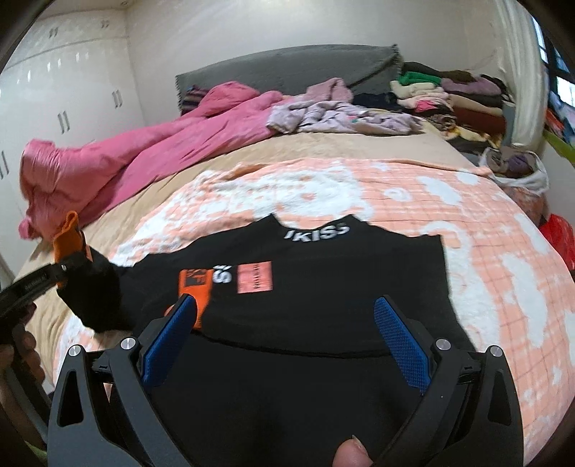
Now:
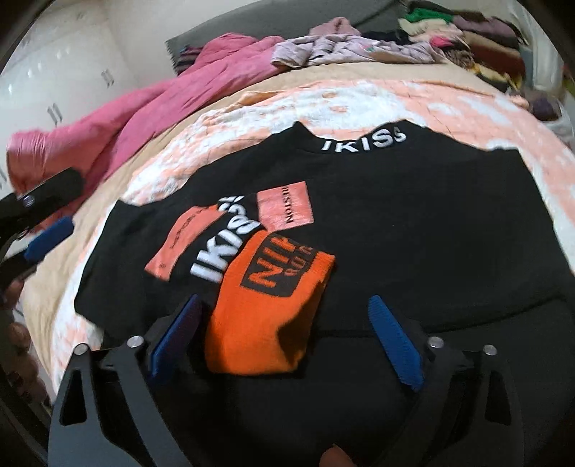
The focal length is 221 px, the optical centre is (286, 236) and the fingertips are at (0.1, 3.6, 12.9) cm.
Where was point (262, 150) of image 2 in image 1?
[245, 234]
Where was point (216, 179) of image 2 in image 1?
[213, 250]
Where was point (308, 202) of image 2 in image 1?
[270, 276]
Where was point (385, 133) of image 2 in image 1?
[331, 228]
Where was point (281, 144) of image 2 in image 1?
[259, 231]
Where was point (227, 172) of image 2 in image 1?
[220, 246]
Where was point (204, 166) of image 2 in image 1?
[203, 237]
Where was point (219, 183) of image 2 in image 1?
[214, 253]
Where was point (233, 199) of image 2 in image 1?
[223, 267]
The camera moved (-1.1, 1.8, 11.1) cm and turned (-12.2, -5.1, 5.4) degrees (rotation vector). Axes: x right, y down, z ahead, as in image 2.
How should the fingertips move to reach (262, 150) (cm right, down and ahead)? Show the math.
Match in image 1: (245, 234)
Lens distortion: too large to triangulate
Estimated depth ≈ 21.3 cm
Right of the camera ≈ -2.5 cm
Down from the camera ≈ -8.8 cm
From the fingertips = (right, down, depth) - fingertips = (-2.5, -8.8, 21.3) - (0.1, 3.6, 12.9) = (-2.6, -12.4, 8.4) cm
If I closed now, would that point be between the fingertips? no
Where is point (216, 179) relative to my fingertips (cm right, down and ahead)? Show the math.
Match in image 1: (213, 250)
Lens distortion: too large to triangulate
Estimated depth ≈ 20.7 cm
Right of the camera ≈ -6.9 cm
Down from the camera ≈ -5.6 cm
From the fingertips = (right, down, depth) - fingertips = (-6.9, -5.6, 20.7) - (0.1, 3.6, 12.9) = (-7.0, -9.2, 7.8) cm
If I closed now, would that point be between the fingertips? no
